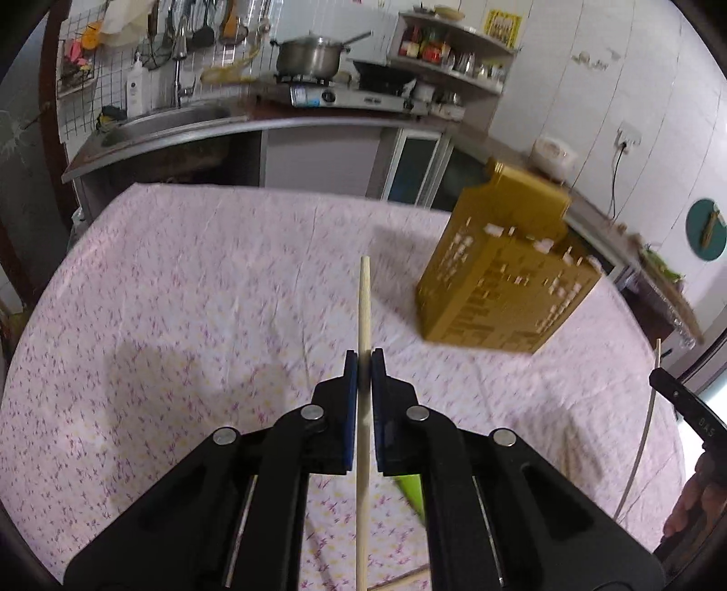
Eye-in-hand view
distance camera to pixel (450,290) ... 23 cm.
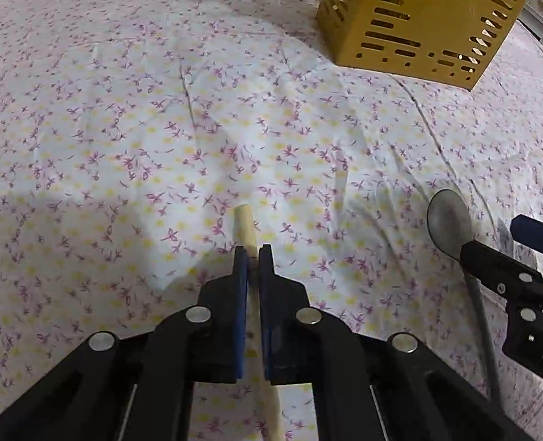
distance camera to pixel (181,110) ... 17 cm.
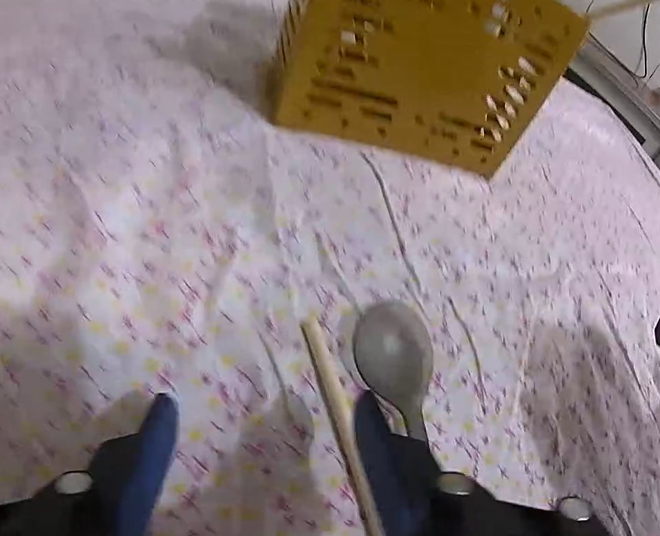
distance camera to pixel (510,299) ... 21 cm.
